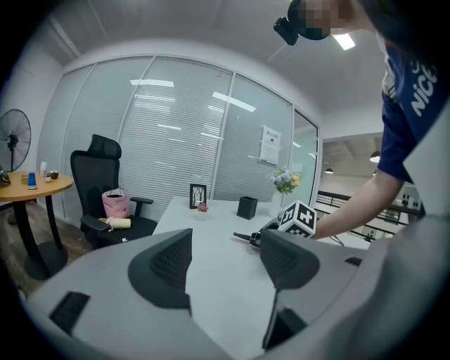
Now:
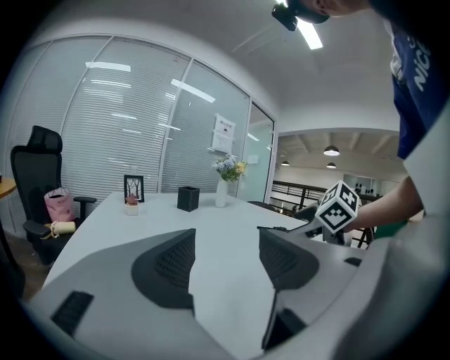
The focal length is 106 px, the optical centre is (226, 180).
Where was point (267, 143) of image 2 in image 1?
[311, 150]
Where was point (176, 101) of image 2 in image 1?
[225, 115]
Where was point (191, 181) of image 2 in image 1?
[242, 189]
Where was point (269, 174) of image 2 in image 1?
[314, 184]
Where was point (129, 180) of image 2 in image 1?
[194, 188]
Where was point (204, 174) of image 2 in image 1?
[254, 183]
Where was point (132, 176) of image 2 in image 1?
[196, 184]
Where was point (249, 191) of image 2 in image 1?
[292, 201]
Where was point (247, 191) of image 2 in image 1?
[291, 201]
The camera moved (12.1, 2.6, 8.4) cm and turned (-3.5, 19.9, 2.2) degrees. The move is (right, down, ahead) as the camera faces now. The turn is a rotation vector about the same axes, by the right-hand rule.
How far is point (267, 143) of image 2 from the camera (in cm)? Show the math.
Match in image 1: (311, 150)
Lens distortion: too large to triangulate
Estimated depth ≈ 212.6 cm
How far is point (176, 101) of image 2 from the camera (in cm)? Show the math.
Match in image 1: (225, 115)
Lens distortion: too large to triangulate
Estimated depth ≈ 89.7 cm
